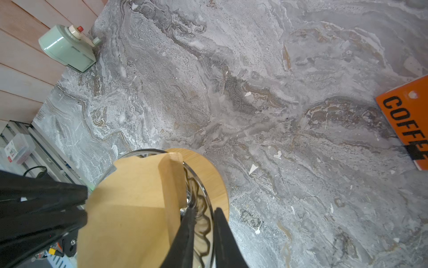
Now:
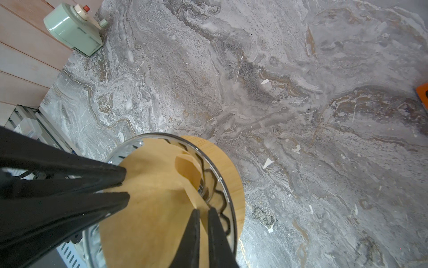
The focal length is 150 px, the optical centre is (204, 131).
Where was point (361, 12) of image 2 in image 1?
[328, 32]
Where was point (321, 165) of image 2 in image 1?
[300, 168]
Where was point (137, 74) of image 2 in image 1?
[129, 89]
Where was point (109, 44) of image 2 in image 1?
[102, 60]
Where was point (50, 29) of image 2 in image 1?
[44, 49]
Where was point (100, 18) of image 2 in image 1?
[93, 36]
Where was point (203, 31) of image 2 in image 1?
[191, 48]
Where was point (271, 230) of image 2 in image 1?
[258, 231]
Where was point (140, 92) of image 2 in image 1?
[133, 105]
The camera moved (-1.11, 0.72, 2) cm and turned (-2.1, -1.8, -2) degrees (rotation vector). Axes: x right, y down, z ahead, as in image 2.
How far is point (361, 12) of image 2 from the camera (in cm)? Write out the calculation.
In image 1: (328, 32)
Lens distortion: small, but non-square pixels can throw off triangulation
Depth ≈ 24.1 cm
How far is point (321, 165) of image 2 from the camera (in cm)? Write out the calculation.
In image 1: (300, 168)
Lens distortion: small
Without the rotation = (300, 168) rotated by (2.1, 1.8, 2) degrees = (305, 166)
Disparity in x = 305 − 321 = -16 px
Pixels from centre = 305 − 204 = 101 px
Depth = (focal length × move right − pixels from centre × move ahead) ÷ disparity = (150 × (-1.11) − 101 × 2) ÷ (-16) = (-166.5 − 202) ÷ (-16) = -368.5 ÷ (-16) = 23.0 cm
